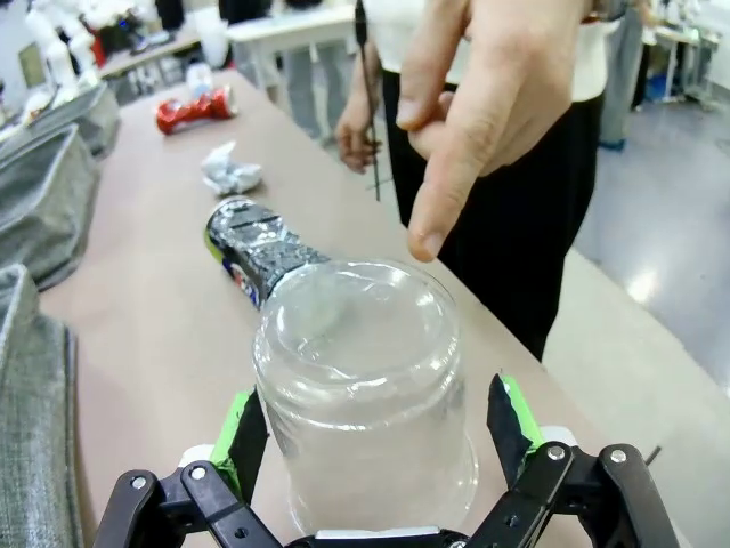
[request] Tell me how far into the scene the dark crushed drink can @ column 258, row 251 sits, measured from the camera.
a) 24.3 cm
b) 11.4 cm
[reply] a) 24.3 cm
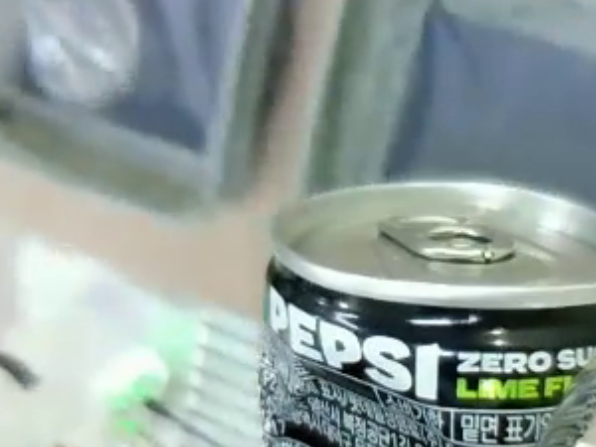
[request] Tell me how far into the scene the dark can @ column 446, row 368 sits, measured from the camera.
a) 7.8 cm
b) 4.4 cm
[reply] a) 7.8 cm
